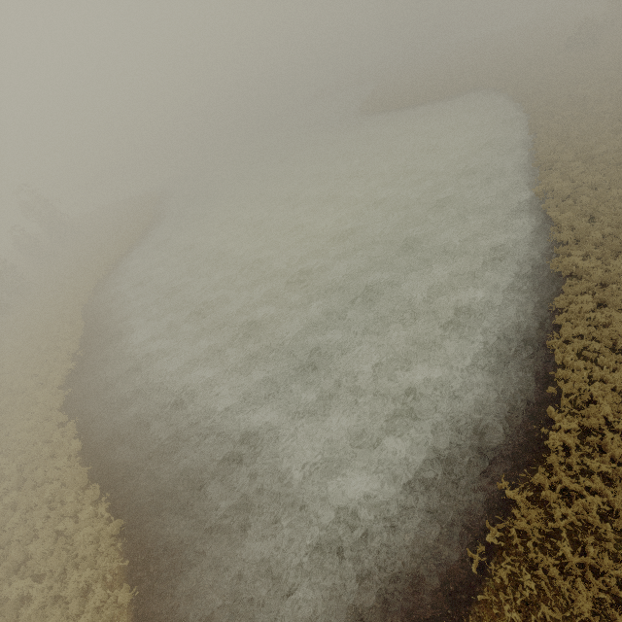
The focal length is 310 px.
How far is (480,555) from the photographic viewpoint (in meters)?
8.39

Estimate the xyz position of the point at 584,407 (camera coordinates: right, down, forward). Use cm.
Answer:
(867, 306, 985)

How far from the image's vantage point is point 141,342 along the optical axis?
68.1 feet

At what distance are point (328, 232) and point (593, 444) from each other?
19616 millimetres

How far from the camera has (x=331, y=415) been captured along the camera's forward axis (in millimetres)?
12891

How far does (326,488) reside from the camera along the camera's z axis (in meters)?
10.9

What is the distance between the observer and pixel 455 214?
21.0m

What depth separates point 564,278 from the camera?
14094 mm

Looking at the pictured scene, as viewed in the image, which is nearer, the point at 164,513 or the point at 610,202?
the point at 164,513

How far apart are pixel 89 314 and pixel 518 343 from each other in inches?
1177

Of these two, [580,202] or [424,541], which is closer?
[424,541]

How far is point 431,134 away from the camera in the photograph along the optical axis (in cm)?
3322

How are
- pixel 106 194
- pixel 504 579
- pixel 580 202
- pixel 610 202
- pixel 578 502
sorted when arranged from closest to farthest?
pixel 504 579 → pixel 578 502 → pixel 610 202 → pixel 580 202 → pixel 106 194

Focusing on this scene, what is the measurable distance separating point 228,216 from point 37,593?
3045 centimetres

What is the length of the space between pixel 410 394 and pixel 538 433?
13.9 feet

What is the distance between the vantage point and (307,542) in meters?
9.91

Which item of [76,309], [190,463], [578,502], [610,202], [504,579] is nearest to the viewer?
[504,579]

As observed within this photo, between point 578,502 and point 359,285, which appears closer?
point 578,502

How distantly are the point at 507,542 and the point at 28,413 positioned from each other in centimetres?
2380

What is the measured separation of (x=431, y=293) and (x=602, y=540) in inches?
428

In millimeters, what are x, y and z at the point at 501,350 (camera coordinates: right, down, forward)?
(7738, 1595, 12602)

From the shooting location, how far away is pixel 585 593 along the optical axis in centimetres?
716
